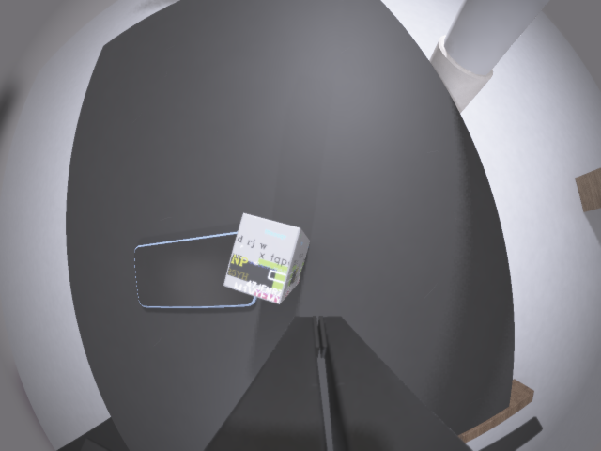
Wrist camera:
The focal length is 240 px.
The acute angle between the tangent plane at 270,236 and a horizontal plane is 0°.
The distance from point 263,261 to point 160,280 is 16.8 cm.
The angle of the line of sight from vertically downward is 9°.
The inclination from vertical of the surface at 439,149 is 90°.
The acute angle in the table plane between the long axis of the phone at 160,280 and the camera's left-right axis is 7°.
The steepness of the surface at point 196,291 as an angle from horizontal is 0°.
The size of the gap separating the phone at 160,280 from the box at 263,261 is 1.1 cm.
